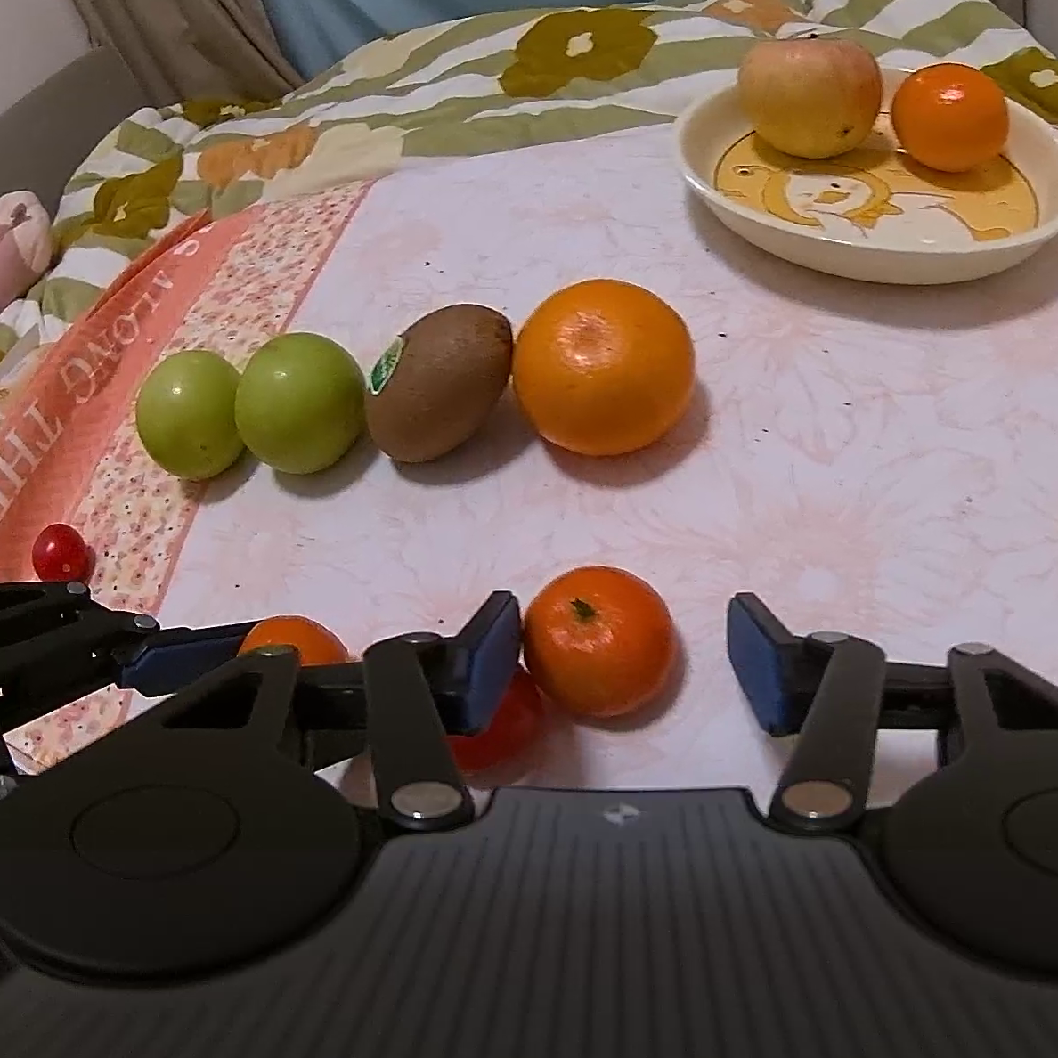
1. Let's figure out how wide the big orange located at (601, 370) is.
56 mm
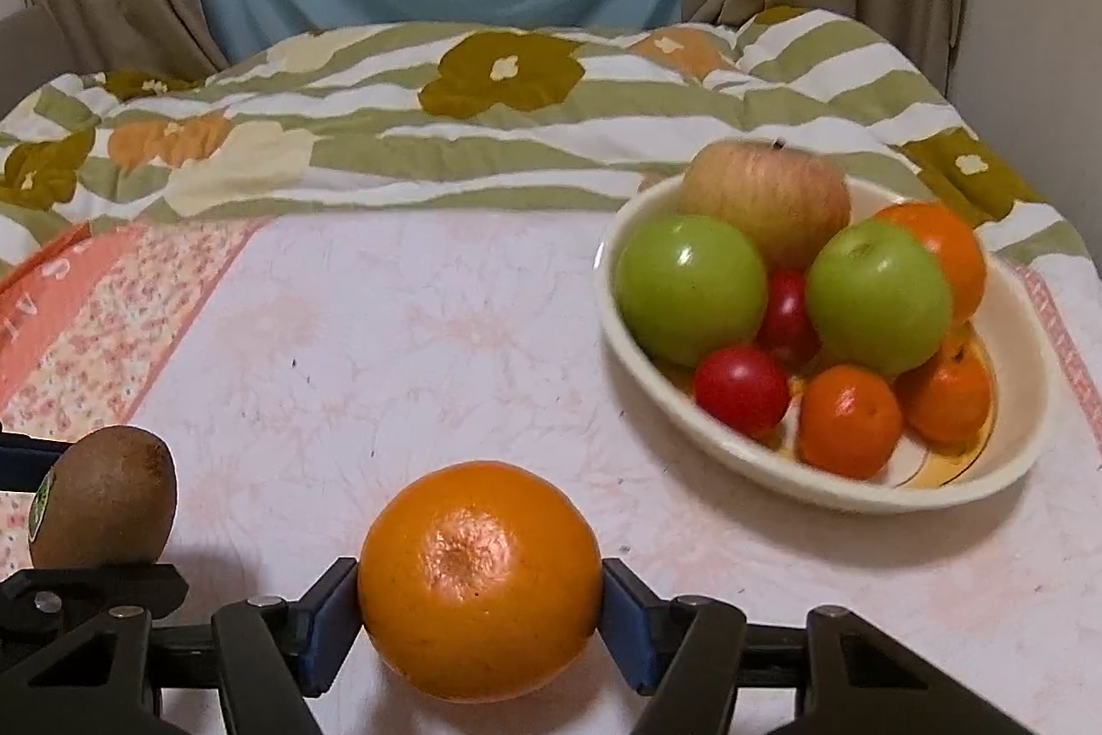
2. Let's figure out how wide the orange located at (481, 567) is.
51 mm
